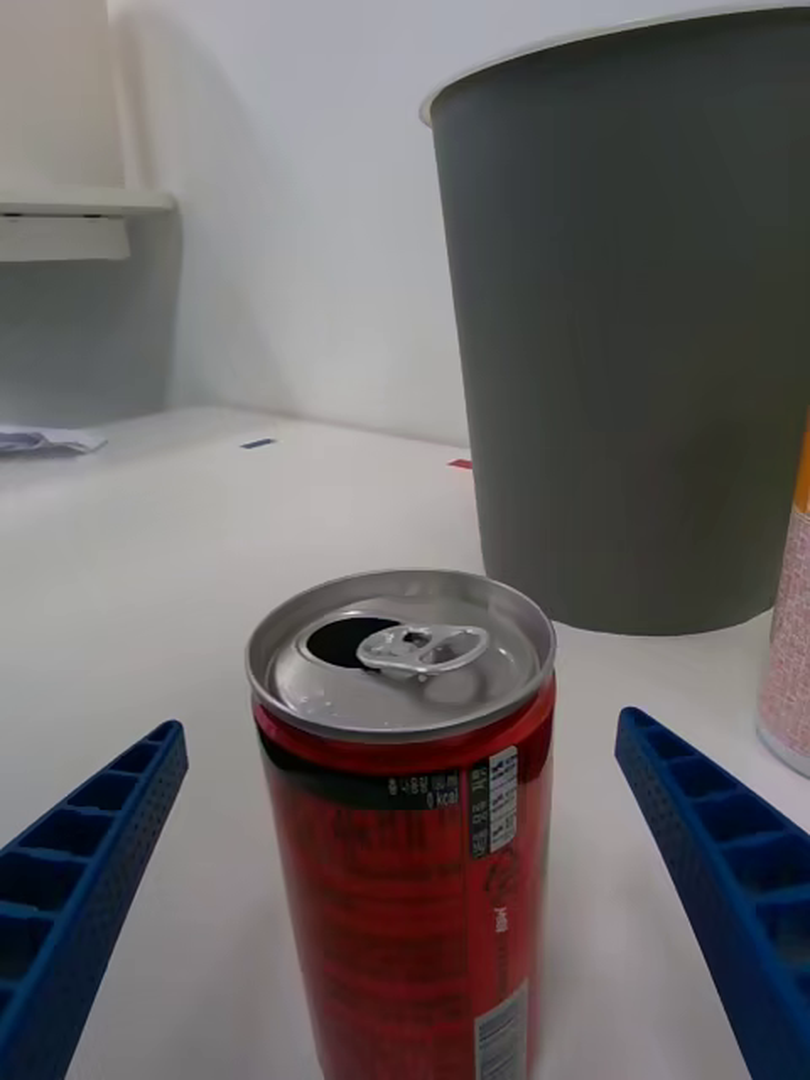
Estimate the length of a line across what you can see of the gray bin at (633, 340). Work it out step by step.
True size ≈ 22.7 cm
Edges: (614, 26), (614, 633)
Size in the image = 633 - 26 = 607 px
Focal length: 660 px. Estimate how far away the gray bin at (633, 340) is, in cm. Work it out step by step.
Depth = focal length × true size / size in the image = 660 × 22.7 / 607 = 24.7 cm
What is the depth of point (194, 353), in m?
0.902
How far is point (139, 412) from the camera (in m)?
1.052
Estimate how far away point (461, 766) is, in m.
0.093
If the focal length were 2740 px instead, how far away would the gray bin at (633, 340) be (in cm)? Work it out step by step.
Depth = focal length × true size / size in the image = 2740 × 22.7 / 607 = 102.5 cm
